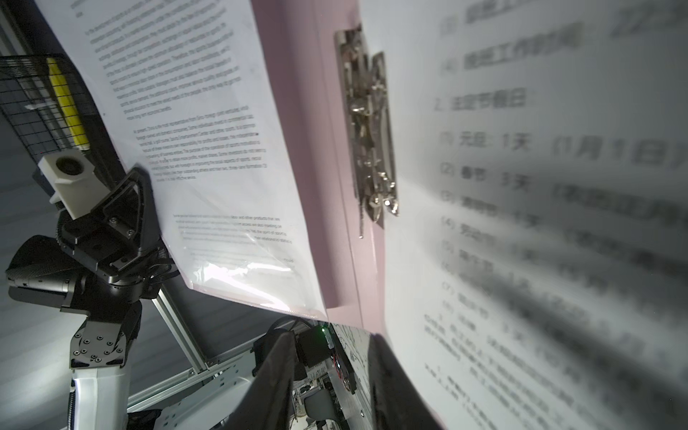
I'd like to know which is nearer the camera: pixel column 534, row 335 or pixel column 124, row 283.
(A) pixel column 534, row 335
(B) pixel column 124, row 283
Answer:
A
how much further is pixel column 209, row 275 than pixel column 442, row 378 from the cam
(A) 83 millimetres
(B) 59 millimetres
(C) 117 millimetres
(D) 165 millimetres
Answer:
C
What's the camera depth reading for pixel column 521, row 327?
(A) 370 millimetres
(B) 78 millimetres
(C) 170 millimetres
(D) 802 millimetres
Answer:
B
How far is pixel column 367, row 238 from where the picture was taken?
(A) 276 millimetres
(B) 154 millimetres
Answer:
B
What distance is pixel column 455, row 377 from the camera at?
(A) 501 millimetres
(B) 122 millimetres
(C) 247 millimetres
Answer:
B
